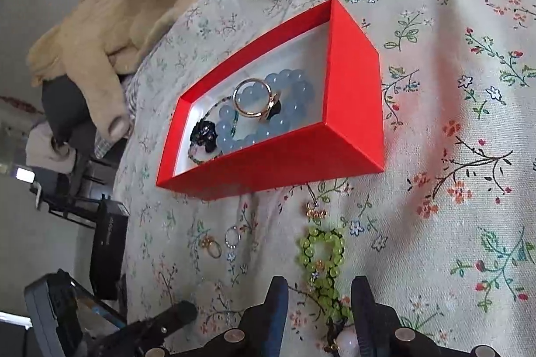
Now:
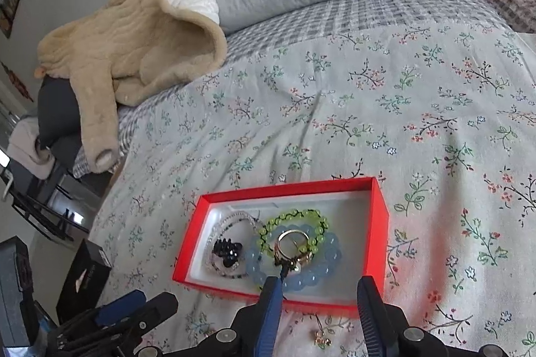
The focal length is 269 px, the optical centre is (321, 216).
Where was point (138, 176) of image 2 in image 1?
[144, 123]
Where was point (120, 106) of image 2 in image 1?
[123, 77]
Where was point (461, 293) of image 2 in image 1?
[488, 119]
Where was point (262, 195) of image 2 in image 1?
[232, 70]
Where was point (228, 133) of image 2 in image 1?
[217, 50]
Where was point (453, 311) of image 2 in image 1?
[482, 144]
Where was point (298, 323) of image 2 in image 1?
[287, 198]
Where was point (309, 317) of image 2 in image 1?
[300, 188]
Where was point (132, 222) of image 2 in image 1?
[140, 163]
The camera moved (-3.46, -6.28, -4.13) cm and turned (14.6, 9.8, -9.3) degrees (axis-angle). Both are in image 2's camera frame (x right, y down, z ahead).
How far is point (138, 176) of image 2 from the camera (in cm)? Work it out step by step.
Same point in image 1: (144, 123)
Lens distortion: too large to triangulate
Estimated depth ≈ 47.5 cm
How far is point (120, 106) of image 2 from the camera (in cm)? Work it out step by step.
Same point in image 1: (123, 77)
Lens distortion: too large to triangulate
Estimated depth ≈ 80.0 cm
